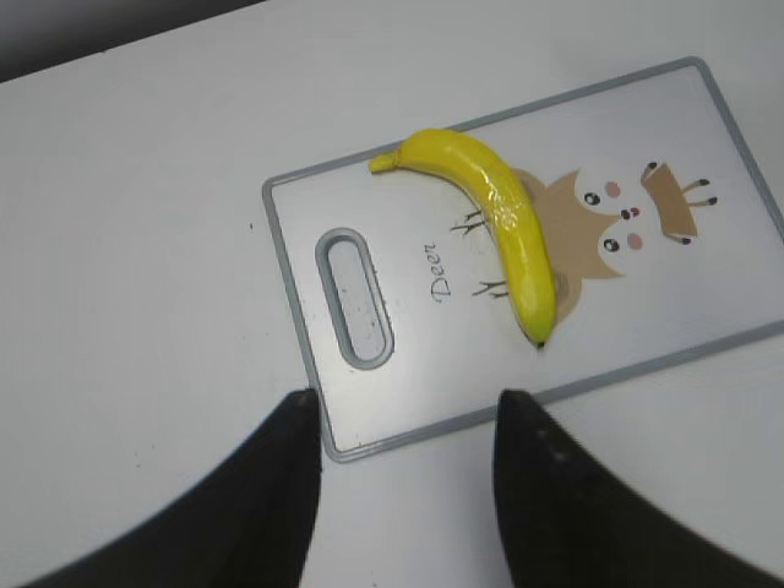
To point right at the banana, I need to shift 3.7 centimeters right and 0.2 centimeters up.
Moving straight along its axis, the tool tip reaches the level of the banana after 33.3 centimeters.
